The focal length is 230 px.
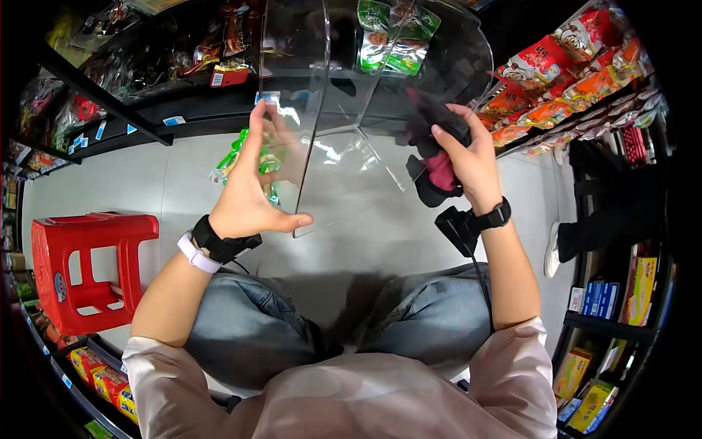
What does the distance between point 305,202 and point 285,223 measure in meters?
0.46

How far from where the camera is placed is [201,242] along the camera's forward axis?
0.20 metres

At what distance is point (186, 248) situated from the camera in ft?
0.66

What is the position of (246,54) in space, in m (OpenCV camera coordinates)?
(-0.202, -0.330, 0.372)

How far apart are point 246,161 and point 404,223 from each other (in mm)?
516

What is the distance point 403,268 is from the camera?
2.087 ft

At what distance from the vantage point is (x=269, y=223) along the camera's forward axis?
0.22 metres

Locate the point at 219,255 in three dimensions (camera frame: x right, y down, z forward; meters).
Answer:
(-0.135, 0.054, 0.223)

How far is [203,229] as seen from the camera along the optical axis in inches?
8.35

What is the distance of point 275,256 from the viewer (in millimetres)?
625

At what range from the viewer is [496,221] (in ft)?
0.71

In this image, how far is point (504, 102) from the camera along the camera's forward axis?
29.2 cm

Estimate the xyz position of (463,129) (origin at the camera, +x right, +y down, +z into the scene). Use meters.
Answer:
(0.145, -0.091, 0.222)

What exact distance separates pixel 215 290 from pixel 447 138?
0.37 m

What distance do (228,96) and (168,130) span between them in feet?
0.98

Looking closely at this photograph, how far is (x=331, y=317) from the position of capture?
0.62 meters
